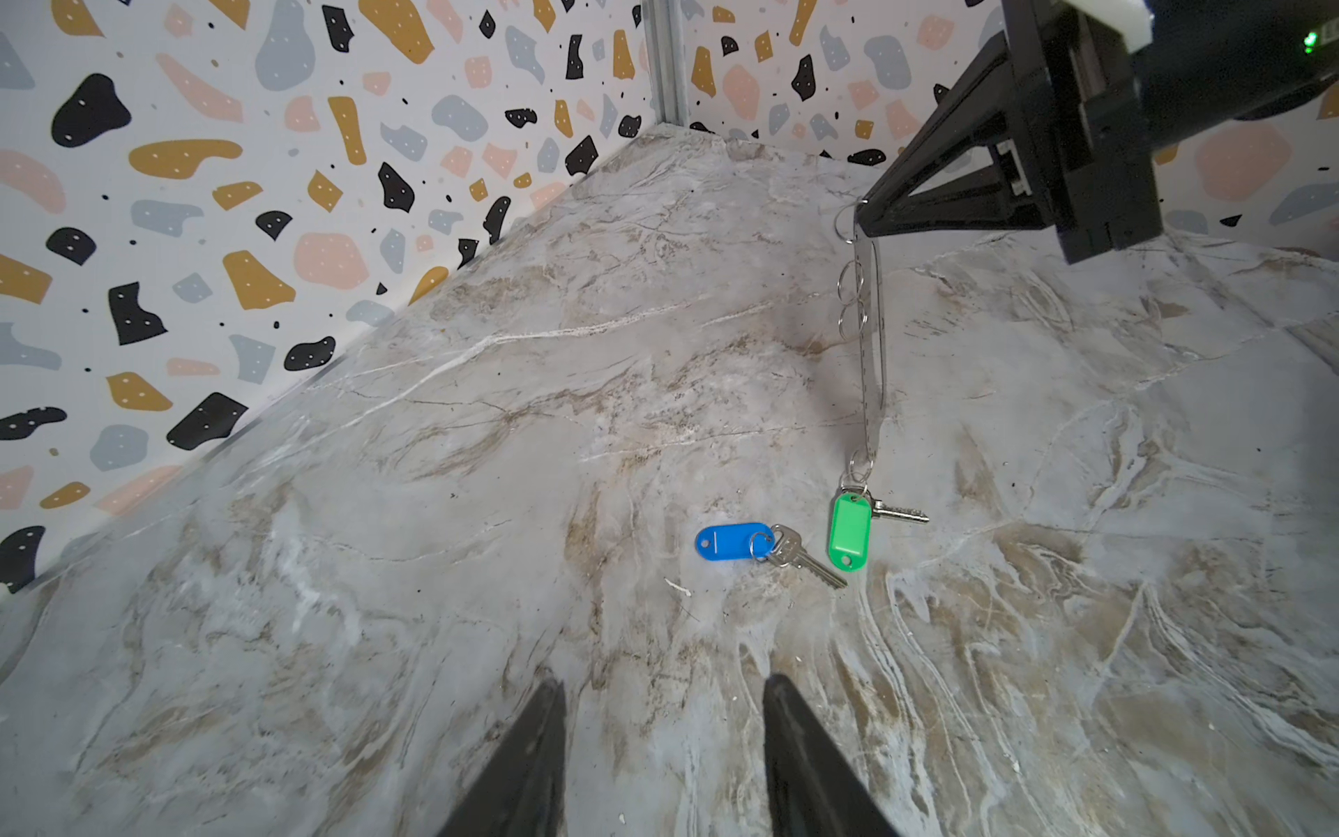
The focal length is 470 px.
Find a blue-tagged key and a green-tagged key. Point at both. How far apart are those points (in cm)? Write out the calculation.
Blue-tagged key: at (731, 543), depth: about 29.7 cm
Green-tagged key: at (849, 532), depth: about 28.4 cm
Difference in the image plane: about 7.1 cm
Depth difference = 29.7 - 28.4 = 1.3 cm
Distance = sqrt(difference in the image plane^2 + depth difference^2) = sqrt(7.1^2 + 1.3^2) = 7.2 cm
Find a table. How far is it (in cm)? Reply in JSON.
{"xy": [434, 508], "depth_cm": 34.5}
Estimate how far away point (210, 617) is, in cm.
31.9
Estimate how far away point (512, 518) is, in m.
0.33
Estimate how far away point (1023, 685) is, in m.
0.24
